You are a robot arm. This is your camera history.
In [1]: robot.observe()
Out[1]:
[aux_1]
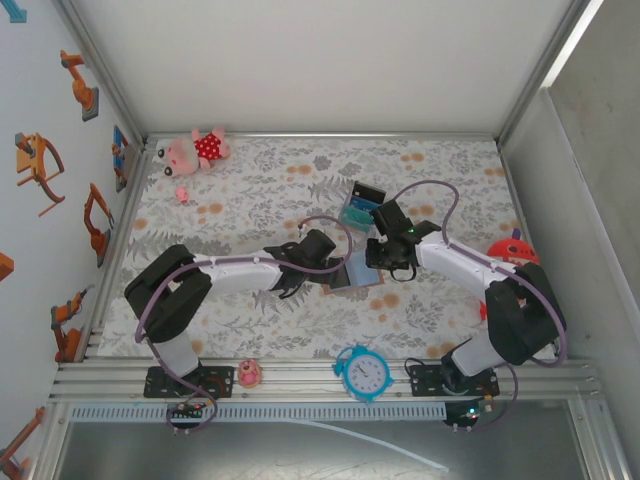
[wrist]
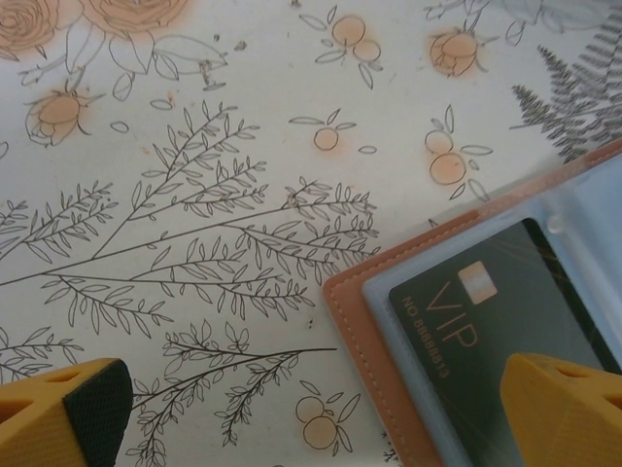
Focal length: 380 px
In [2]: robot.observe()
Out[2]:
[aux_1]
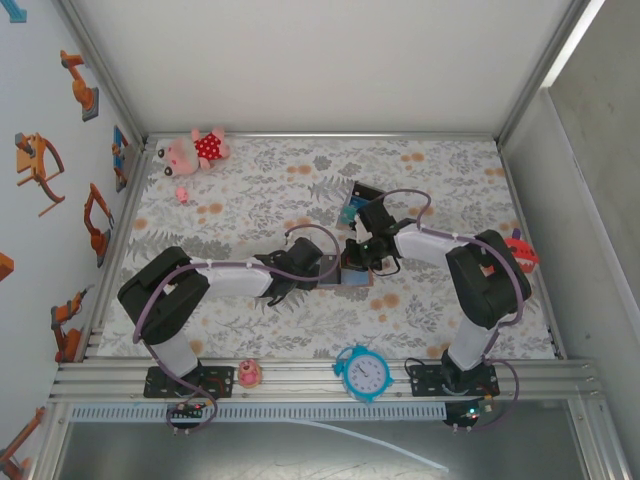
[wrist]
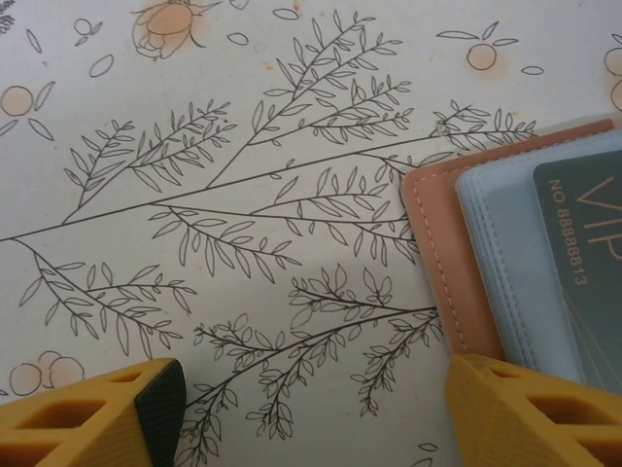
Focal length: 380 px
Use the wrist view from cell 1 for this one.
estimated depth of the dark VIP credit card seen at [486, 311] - 0.113 meters
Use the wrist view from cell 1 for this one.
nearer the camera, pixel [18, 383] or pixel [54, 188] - Pixel [18, 383]
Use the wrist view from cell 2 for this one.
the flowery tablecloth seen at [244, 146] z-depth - 0.105 meters
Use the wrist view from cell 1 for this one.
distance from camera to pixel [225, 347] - 0.119 meters
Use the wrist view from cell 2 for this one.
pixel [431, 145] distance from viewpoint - 0.105 meters
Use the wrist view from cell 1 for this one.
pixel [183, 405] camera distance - 0.116 meters
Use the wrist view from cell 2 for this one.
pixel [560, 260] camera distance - 0.088 meters
